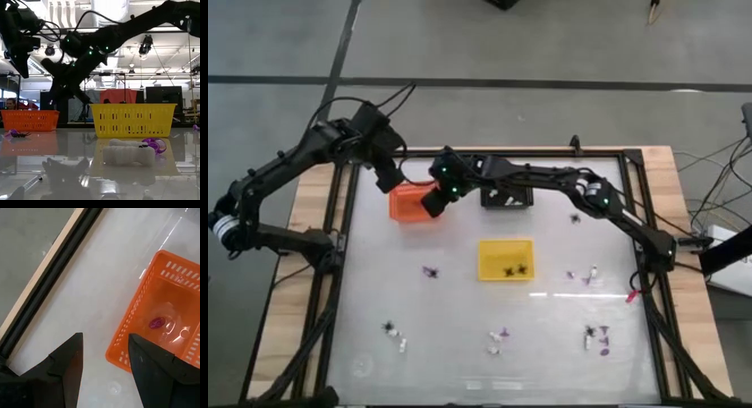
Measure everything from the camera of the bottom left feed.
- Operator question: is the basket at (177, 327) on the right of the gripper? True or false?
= True
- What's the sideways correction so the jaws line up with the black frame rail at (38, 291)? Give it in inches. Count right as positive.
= -3.7
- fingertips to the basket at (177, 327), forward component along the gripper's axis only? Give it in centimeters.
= 14.1
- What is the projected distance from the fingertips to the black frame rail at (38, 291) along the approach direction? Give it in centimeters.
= 19.0
